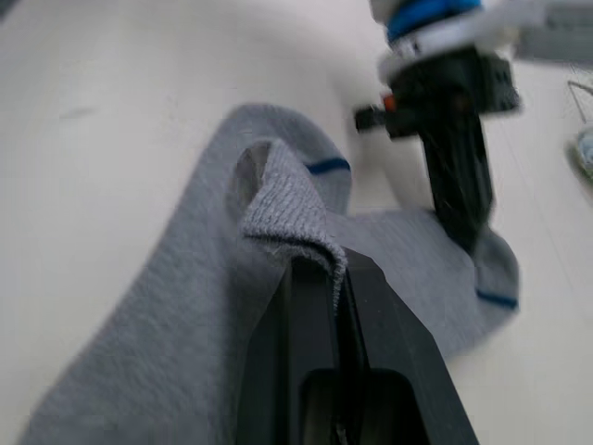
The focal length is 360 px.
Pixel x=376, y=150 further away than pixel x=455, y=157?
Yep.

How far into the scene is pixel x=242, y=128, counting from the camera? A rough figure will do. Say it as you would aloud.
Eighteen centimetres.

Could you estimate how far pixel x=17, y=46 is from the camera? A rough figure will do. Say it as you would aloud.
Fifteen centimetres.

